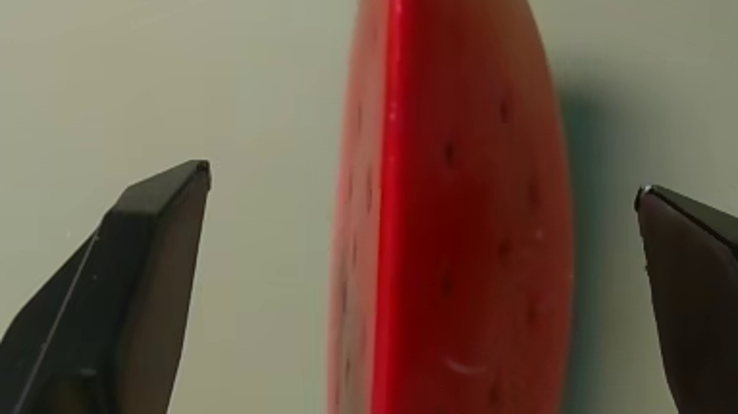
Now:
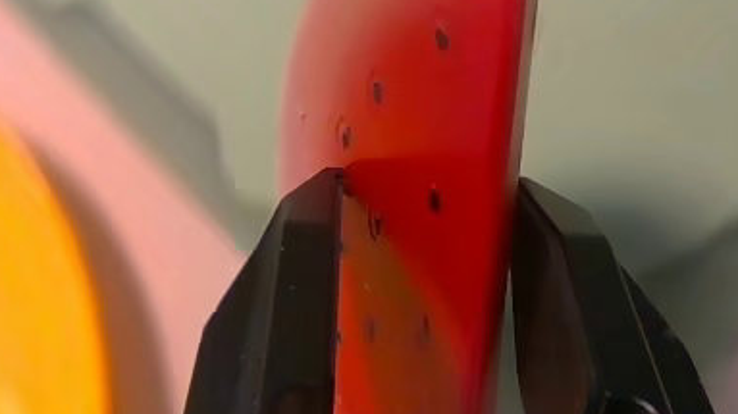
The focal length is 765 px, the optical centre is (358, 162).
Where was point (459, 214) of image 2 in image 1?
on the gripper
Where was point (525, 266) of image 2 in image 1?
on the gripper
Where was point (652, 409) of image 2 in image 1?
on the gripper
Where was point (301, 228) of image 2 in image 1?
on the gripper
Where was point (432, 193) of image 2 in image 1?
on the gripper
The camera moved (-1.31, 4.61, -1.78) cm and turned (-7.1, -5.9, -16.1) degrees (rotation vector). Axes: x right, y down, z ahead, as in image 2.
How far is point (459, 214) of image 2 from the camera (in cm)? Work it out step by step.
Match in image 1: it moves with the camera, so can't triangulate
Depth: about 9.9 cm
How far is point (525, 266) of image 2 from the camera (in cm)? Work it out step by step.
Match in image 1: it moves with the camera, so can't triangulate
Depth: about 11.1 cm
